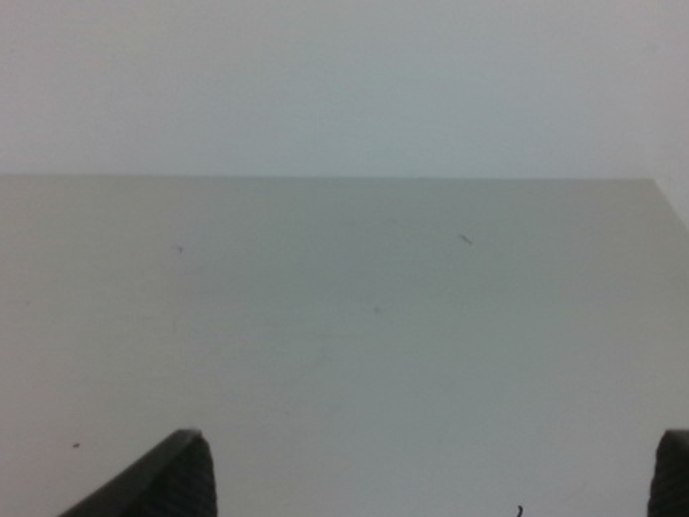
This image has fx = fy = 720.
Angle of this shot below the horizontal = 28°
